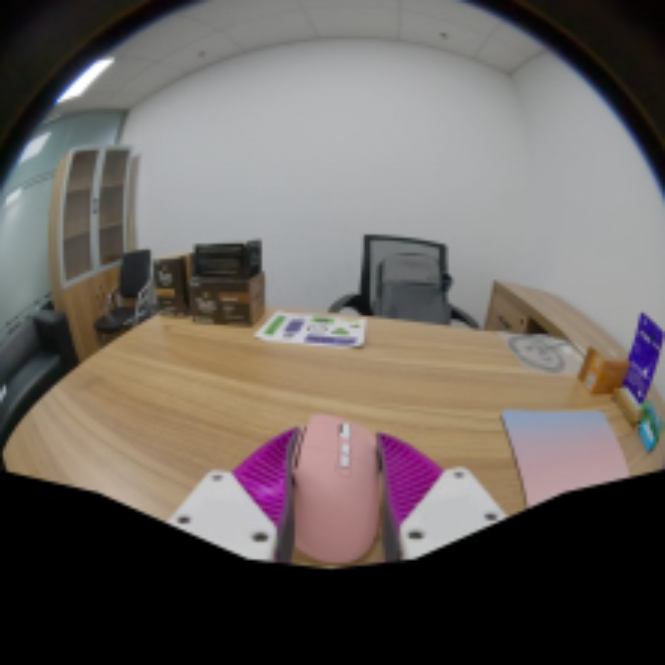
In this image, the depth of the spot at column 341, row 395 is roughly 33 centimetres.
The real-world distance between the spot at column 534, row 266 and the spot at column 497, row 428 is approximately 175 centimetres.
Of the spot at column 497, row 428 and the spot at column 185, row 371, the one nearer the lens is the spot at column 497, row 428.
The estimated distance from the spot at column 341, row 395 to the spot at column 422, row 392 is 11 centimetres.
